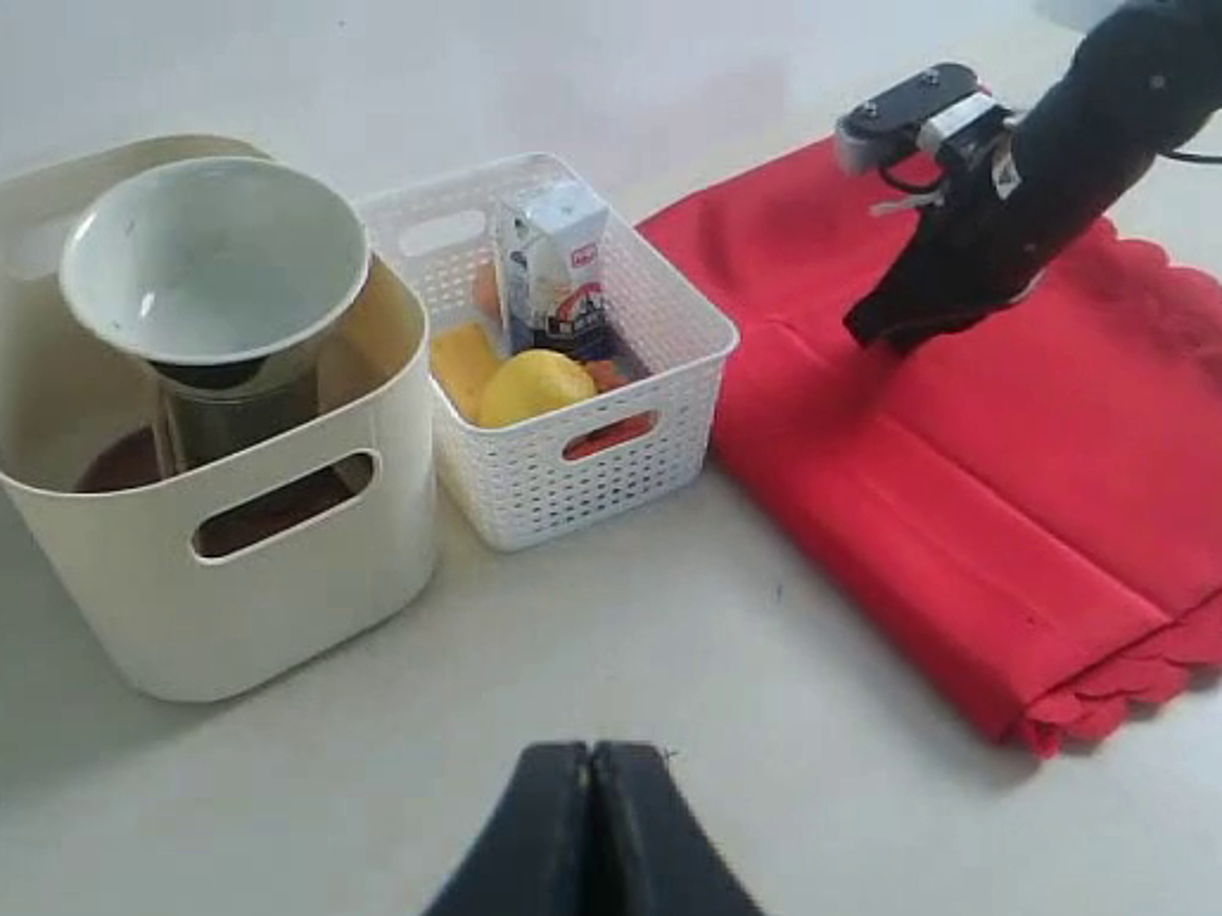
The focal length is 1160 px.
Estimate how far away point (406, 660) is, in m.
0.534
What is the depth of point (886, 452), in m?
0.616
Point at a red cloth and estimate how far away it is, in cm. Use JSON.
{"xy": [1092, 492], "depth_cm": 59.3}
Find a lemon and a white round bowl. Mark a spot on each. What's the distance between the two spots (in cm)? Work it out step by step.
Lemon: at (542, 380), depth ≈ 58.3 cm
White round bowl: at (205, 262), depth ≈ 54.6 cm
Difference in the image plane ≈ 16.3 cm
Depth difference = 58.3 - 54.6 = 3.7 cm
Distance = √(difference in the image plane² + depth difference²) = √(16.3² + 3.7²) = 16.7 cm
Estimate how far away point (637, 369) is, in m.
0.649
